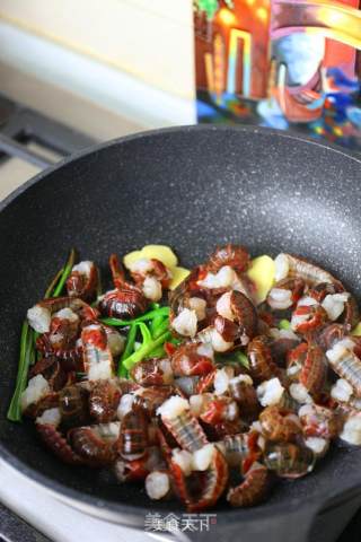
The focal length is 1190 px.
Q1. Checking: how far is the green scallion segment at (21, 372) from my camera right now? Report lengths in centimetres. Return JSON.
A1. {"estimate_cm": 74.0}

